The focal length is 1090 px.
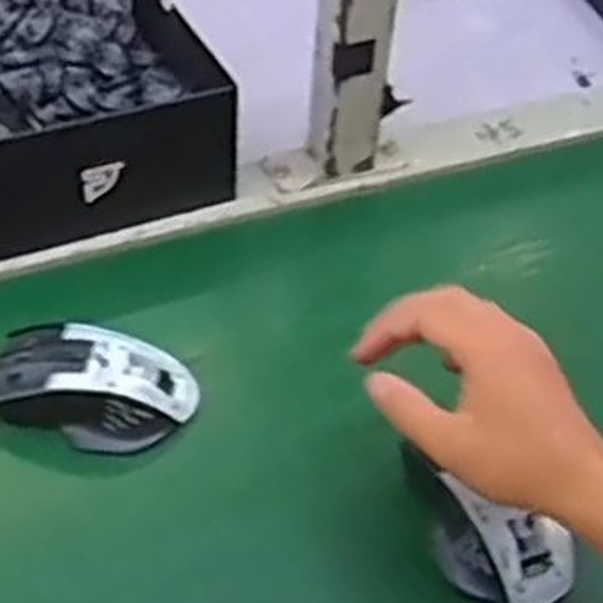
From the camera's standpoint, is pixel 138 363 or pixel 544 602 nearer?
pixel 544 602

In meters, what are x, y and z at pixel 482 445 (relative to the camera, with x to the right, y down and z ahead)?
(0.081, 0.065, 0.484)

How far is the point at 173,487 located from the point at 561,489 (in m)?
0.252

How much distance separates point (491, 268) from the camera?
1.056 m

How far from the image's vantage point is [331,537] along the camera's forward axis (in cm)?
62.8

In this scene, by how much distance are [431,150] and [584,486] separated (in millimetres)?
398

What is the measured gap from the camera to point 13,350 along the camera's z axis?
0.619 meters

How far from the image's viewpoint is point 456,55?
90.8 centimetres

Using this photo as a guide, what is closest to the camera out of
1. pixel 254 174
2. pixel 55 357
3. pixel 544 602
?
pixel 544 602

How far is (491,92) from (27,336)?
0.452 m

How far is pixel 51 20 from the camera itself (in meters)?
0.788

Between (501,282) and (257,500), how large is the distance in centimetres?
50.1

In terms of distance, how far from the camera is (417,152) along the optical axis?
81.1cm

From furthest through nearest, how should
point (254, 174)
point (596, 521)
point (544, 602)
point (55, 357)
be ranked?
point (254, 174) > point (55, 357) > point (544, 602) > point (596, 521)

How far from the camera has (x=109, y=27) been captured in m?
0.798

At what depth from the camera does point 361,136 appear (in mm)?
753

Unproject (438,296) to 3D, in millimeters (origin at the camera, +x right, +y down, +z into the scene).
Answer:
(65, -2, 518)

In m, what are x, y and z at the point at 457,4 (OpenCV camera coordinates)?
(0.131, -0.247, 0.939)

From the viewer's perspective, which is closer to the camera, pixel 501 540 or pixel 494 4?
pixel 501 540

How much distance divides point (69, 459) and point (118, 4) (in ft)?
1.161

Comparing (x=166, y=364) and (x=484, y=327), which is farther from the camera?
(x=166, y=364)

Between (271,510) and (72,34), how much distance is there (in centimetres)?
37.3

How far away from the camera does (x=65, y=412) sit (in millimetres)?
595
